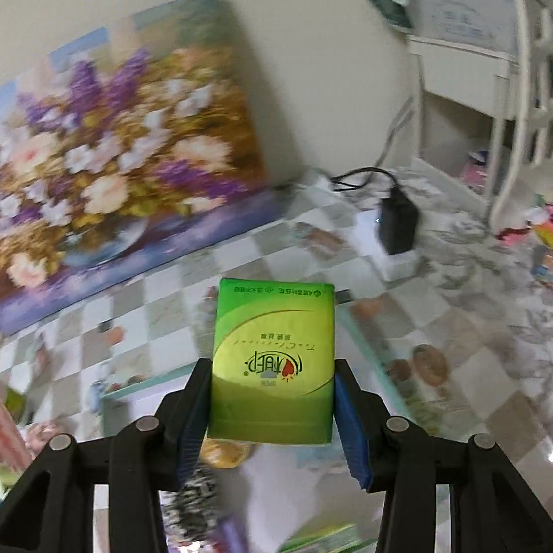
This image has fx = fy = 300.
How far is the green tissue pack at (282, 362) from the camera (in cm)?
10.8
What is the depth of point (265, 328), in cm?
11.1
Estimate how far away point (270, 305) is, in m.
0.11
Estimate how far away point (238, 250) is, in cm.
45.7
